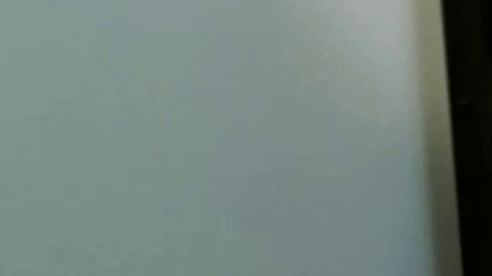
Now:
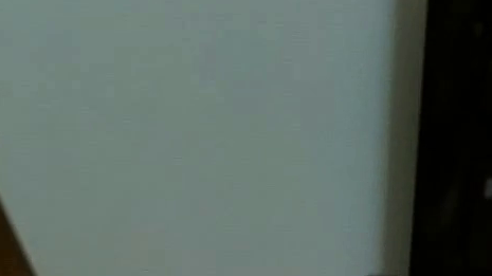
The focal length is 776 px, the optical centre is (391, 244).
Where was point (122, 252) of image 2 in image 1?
out of view
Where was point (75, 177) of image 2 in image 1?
out of view
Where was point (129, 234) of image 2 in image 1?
out of view
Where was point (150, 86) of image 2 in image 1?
out of view
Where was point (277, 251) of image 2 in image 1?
out of view
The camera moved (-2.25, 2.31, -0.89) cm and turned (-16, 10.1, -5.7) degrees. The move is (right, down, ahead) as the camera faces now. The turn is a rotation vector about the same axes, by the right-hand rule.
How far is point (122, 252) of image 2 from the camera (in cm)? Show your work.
Match in image 1: out of view, so can't triangulate
Estimated depth ≈ 23.8 cm
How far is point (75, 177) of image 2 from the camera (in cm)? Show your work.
Match in image 1: out of view, so can't triangulate
Estimated depth ≈ 22.8 cm
